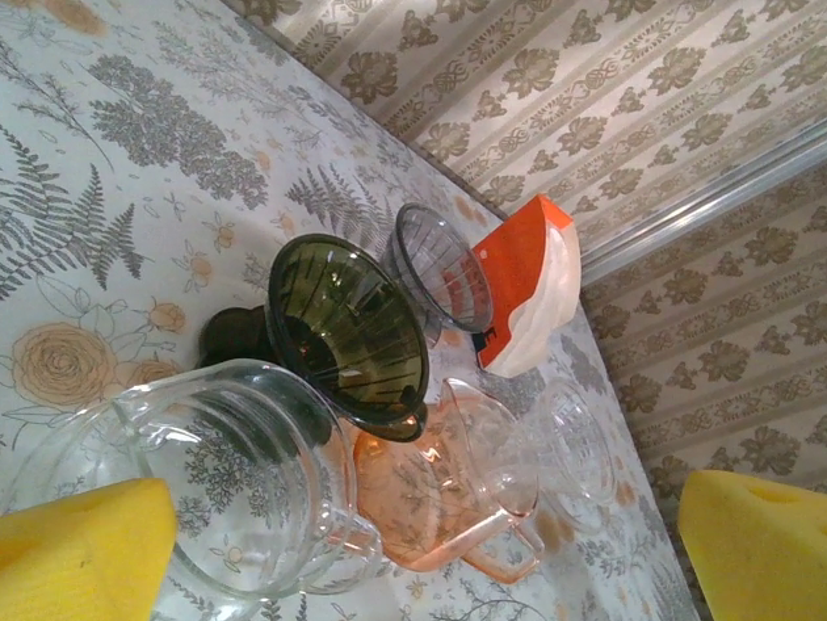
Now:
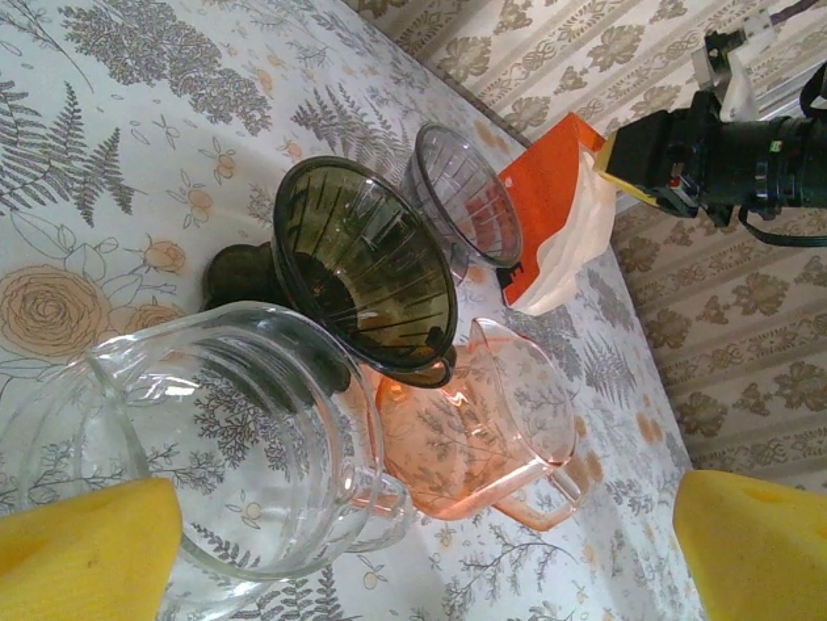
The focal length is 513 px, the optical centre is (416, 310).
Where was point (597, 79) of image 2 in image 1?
[567, 161]
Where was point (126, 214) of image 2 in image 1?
[135, 279]
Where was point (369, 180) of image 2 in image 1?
[353, 254]
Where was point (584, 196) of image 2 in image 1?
[552, 268]
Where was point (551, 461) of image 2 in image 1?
[516, 513]
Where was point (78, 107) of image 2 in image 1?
[100, 185]
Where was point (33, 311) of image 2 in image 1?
[49, 364]
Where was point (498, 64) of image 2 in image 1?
[476, 147]
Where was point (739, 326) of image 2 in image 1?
[706, 391]
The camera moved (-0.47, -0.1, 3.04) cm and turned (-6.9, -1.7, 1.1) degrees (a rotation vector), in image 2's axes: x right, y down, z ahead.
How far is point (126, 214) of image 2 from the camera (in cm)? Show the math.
Same point in image 1: (135, 279)
Lens distortion: small
Without the rotation = (135, 279) rotated by (6.9, 1.7, -1.1) degrees = (150, 223)
Disparity in x = 150 - 126 = 24 px
Pixels from centre = 150 - 416 = -266 px
Depth = (focal length * move right - pixels from centre * move ahead) / disparity = (513 * (-0.47) - (-266) * 3.04) / 24 = (-241.11 - (-808.64)) / 24 = 567.53 / 24 = 23.6 cm
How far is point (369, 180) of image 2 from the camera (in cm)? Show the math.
Same point in image 1: (353, 254)
Lens distortion: small
Without the rotation = (353, 254) rotated by (6.9, 1.7, -1.1) degrees = (366, 192)
Disparity in y = 192 - 180 = 12 px
Pixels from centre = 192 - 310 = -118 px
Depth = (focal length * move down - pixels from centre * move ahead) / disparity = (513 * (-0.1) - (-118) * 3.04) / 12 = (-51.3 - (-358.72)) / 12 = 307.42 / 12 = 25.6 cm
